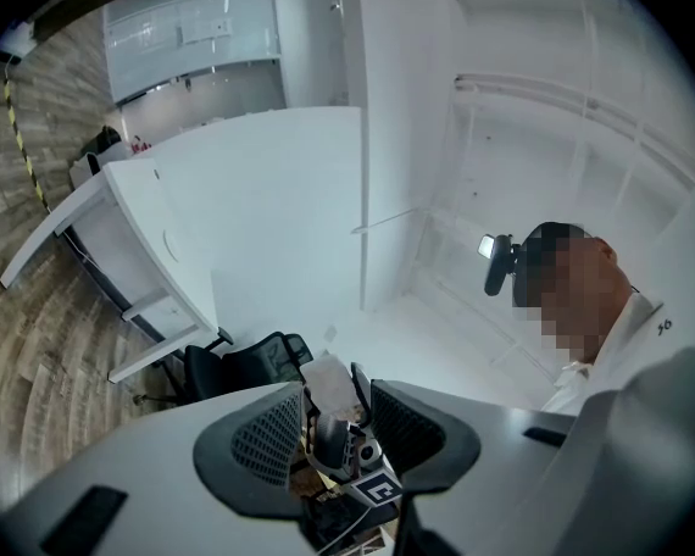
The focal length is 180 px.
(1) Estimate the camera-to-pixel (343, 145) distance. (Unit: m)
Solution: Around 1.29 m.
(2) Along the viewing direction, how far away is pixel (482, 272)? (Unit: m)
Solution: Close to 2.02 m.
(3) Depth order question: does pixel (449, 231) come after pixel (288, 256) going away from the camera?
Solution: Yes.
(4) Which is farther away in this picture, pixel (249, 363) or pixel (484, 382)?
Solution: I'd go with pixel (484, 382).
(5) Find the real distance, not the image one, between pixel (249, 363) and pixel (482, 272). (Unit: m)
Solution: Roughly 2.72 m in a straight line.
